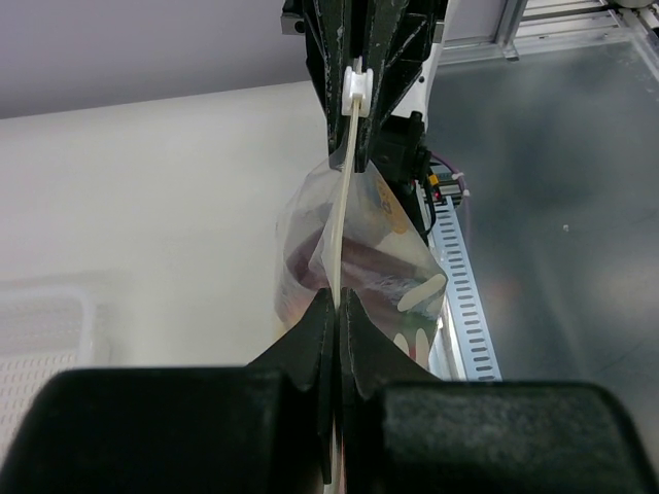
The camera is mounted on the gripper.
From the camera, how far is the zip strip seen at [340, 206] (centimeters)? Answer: 13.9 centimeters
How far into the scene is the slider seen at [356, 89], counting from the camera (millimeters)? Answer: 142 millimeters
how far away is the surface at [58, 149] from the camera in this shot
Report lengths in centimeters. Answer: 66.7 centimeters
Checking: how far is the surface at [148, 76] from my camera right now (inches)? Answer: 27.7 inches
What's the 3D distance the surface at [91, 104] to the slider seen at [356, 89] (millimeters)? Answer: 784 millimeters
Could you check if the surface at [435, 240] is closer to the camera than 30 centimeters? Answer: No
